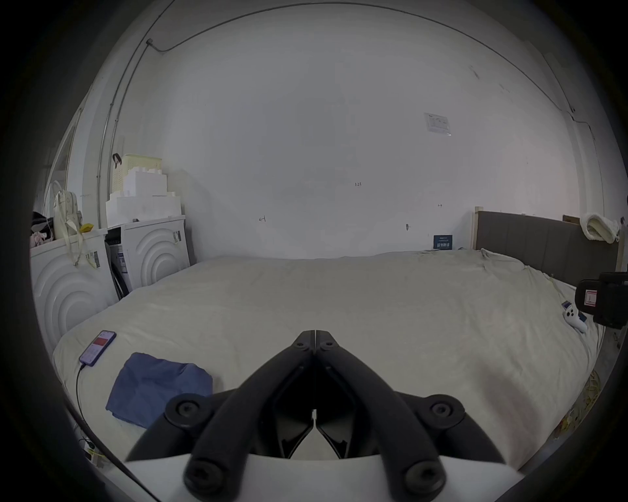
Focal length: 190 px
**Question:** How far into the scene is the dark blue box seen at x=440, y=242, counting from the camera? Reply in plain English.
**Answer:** The camera depth at the dark blue box seen at x=440, y=242 is 45 inches.

